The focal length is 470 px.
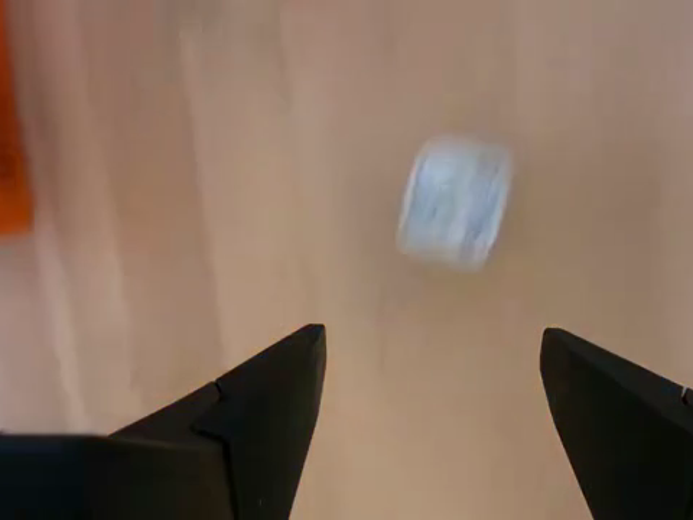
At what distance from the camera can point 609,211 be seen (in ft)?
0.561

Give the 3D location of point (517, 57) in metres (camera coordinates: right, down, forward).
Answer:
(0.066, -0.078, 0.174)

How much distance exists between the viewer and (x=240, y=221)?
0.212 meters

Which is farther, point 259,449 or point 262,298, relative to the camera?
point 262,298

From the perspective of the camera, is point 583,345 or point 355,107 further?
point 355,107

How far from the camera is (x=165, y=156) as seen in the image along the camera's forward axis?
0.218m

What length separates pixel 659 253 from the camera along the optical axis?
168 mm

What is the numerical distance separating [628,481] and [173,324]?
201mm

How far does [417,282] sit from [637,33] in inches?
4.90

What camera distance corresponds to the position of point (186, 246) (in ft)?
0.722

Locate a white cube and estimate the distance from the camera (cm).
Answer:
[455, 202], 15.0 cm

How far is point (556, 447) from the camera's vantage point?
185 millimetres

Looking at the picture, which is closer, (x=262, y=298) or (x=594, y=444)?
(x=594, y=444)

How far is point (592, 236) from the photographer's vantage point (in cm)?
17.3

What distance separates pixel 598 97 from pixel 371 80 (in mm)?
88

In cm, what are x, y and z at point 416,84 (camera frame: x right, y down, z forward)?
(2.8, -7.0, 18.6)

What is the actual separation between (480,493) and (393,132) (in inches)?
6.21

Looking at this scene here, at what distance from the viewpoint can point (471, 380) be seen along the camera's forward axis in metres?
0.192
